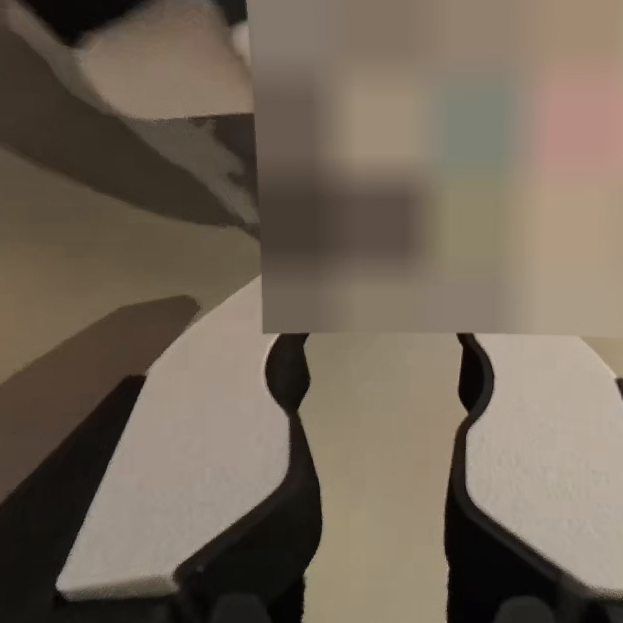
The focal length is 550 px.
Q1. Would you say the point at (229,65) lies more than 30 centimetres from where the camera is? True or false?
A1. False

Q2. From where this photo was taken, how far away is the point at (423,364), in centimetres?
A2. Around 20.7 centimetres.

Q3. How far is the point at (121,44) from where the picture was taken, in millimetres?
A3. Estimated at 124 millimetres.

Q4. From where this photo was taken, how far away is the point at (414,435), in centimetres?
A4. I'd say 19.6 centimetres.

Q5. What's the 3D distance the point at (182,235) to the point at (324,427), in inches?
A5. Around 3.1 inches.

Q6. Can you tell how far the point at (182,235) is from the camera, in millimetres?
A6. It's roughly 183 millimetres from the lens.

